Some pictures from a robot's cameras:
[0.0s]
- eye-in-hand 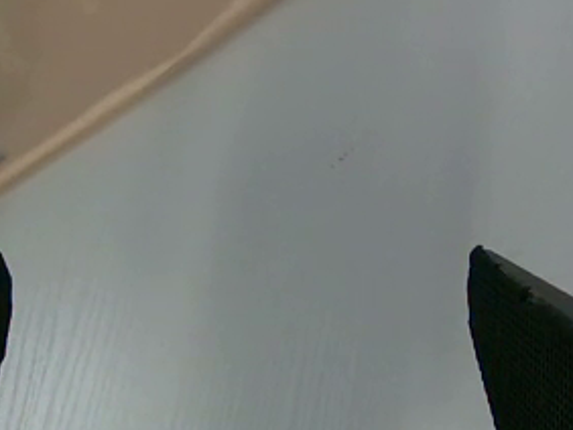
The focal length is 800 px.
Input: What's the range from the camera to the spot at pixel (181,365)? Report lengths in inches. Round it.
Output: 14 inches
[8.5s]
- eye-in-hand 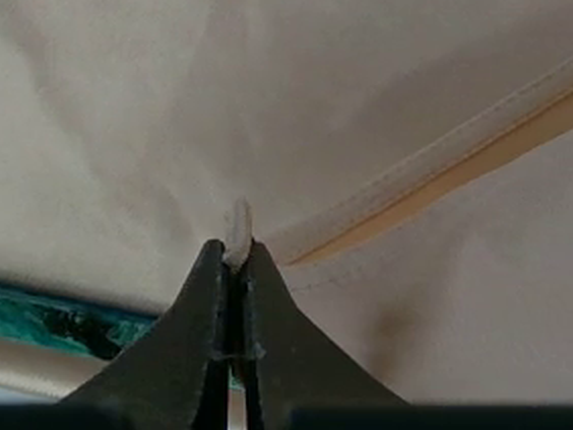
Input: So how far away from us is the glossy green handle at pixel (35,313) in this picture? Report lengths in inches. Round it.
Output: 8 inches
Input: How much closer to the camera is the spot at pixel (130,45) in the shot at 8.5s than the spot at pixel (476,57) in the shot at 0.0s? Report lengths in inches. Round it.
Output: 7 inches
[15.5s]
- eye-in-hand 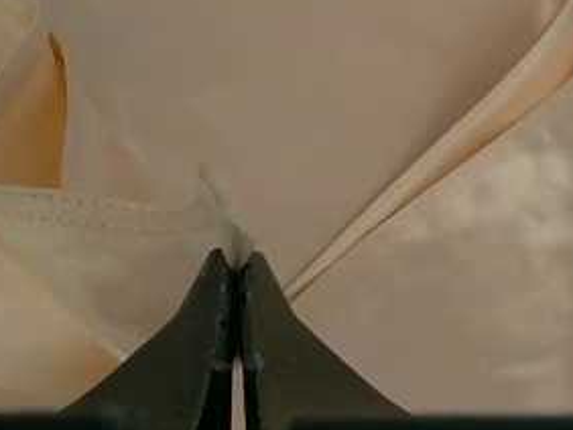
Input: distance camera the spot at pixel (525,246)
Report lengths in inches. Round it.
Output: 12 inches
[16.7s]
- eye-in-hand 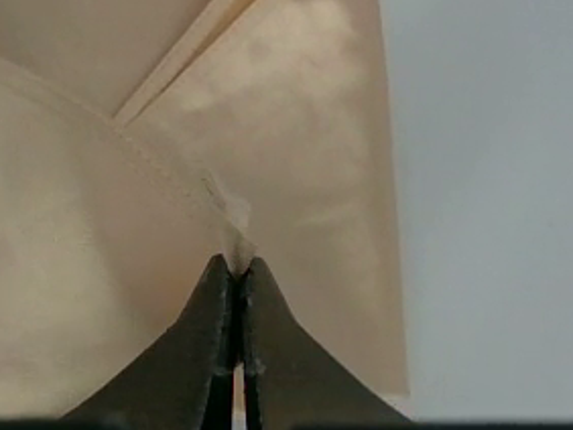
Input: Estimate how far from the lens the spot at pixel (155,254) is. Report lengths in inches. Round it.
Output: 10 inches
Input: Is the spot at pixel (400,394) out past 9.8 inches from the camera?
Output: Yes
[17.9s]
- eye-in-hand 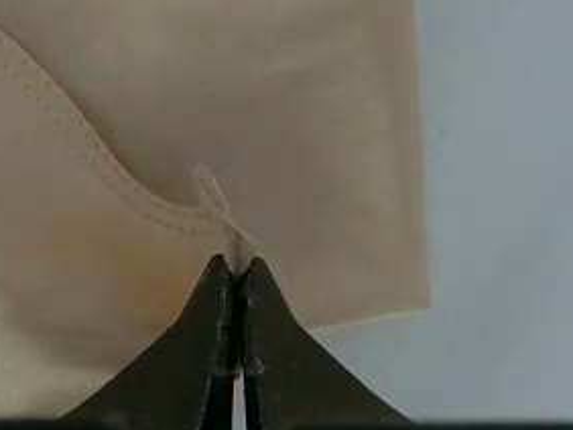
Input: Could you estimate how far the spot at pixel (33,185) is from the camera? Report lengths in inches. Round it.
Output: 7 inches
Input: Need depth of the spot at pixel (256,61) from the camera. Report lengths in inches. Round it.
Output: 7 inches
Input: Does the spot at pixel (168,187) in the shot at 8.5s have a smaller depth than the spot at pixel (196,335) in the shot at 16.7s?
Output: No
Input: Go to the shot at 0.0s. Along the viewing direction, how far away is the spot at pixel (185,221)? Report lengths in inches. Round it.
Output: 15 inches
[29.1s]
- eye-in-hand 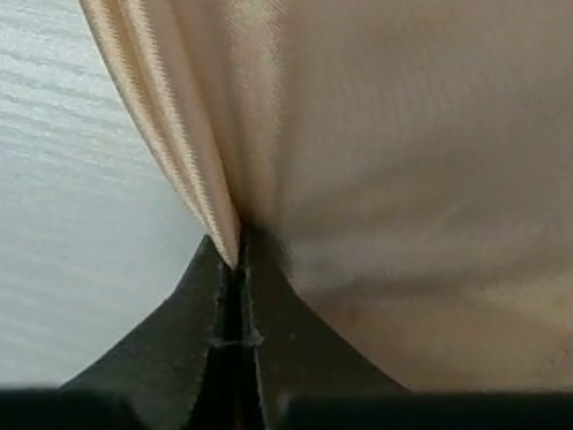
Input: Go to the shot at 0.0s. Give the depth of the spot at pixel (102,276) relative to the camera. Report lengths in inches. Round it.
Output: 14 inches
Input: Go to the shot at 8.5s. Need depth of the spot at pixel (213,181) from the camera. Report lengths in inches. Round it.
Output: 8 inches
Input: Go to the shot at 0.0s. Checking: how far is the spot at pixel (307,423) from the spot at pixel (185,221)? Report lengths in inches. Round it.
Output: 4 inches
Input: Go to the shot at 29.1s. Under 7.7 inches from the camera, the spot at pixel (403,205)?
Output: Yes
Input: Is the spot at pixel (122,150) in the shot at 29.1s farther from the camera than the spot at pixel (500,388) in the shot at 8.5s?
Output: No
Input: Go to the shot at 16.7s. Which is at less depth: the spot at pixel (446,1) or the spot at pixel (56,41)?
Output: The spot at pixel (56,41)
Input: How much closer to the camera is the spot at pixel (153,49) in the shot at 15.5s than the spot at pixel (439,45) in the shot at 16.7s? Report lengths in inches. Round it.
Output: 3 inches
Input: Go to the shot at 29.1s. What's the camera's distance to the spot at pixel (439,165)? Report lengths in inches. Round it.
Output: 6 inches
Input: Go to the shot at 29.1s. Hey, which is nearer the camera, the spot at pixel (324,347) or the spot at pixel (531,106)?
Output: The spot at pixel (324,347)
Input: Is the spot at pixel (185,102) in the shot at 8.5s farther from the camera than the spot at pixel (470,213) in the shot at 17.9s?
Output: No
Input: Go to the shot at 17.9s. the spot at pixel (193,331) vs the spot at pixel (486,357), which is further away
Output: The spot at pixel (486,357)
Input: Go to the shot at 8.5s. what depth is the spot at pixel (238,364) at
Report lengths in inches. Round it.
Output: 4 inches
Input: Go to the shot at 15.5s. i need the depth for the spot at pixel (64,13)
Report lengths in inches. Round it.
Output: 10 inches
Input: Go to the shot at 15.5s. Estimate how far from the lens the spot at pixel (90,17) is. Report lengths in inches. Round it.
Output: 10 inches
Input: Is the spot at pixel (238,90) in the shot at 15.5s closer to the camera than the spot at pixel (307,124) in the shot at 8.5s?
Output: No
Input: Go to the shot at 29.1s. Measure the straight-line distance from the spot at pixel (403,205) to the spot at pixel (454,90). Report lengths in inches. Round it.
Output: 1 inch
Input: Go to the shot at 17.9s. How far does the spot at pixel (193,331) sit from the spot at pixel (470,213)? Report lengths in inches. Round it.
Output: 6 inches
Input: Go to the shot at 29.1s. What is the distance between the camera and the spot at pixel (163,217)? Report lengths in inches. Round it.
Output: 6 inches
